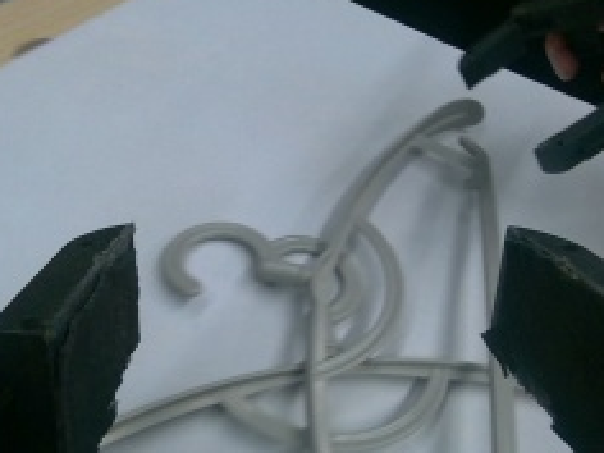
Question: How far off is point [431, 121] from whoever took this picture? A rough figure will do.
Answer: Point [431, 121] sits about 43 centimetres away.

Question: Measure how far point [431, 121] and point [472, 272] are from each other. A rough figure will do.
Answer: 13 centimetres

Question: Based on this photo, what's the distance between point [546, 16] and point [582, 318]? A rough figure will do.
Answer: Roughly 29 centimetres.

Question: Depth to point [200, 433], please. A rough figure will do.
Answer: That's 26 centimetres.

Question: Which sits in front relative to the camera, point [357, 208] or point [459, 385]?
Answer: Point [459, 385] is the nearer one.

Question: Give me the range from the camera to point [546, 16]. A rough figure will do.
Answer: 32 centimetres.

